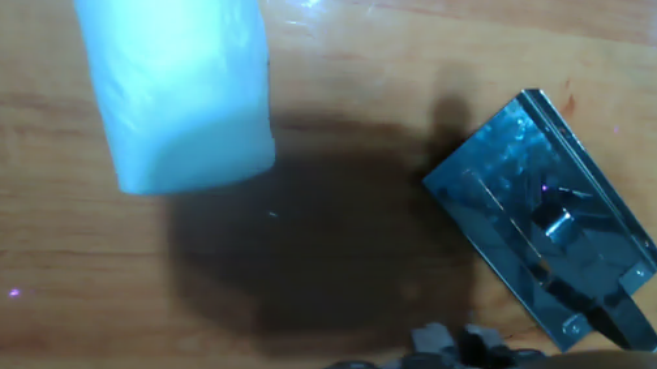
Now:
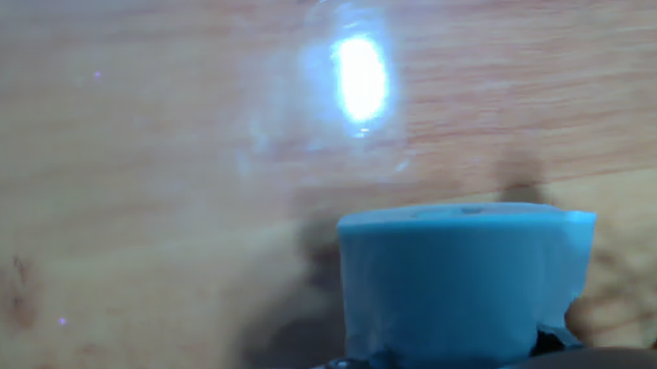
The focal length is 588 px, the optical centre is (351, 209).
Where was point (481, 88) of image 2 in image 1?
out of view
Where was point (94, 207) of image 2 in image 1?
out of view
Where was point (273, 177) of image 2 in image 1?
out of view
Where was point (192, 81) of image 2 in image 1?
out of view
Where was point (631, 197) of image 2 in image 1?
[436, 41]
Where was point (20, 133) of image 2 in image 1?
out of view
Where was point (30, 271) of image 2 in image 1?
out of view
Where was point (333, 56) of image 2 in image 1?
out of view
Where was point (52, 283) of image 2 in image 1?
out of view
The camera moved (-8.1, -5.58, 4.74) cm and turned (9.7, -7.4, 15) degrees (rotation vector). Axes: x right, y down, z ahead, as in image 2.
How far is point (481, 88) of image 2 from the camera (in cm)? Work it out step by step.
Same point in image 1: out of view, so can't triangulate
Depth ~ 34.2 cm
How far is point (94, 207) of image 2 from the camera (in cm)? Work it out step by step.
Same point in image 1: out of view, so can't triangulate
Depth ~ 34.3 cm
